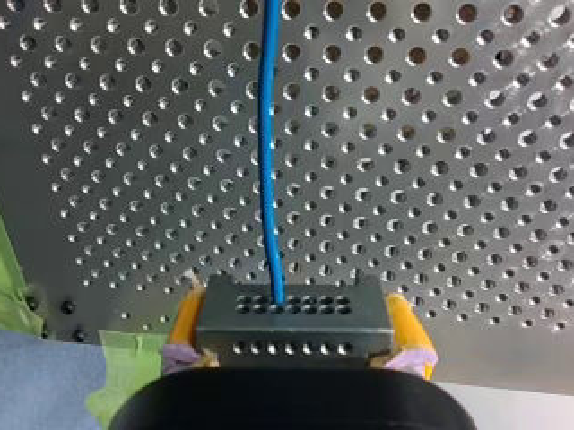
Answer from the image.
Query: Depth to the perforated table seen at (487,180), please. In mm, please.
Result: 294 millimetres.
Query: Check which of the spot at (506,366) and the spot at (533,151) is farther from the camera.
Result: The spot at (506,366).
Query: Tell me the distance between the perforated table seen at (487,180) and the spot at (411,128). In mm, please.
Result: 51 millimetres.
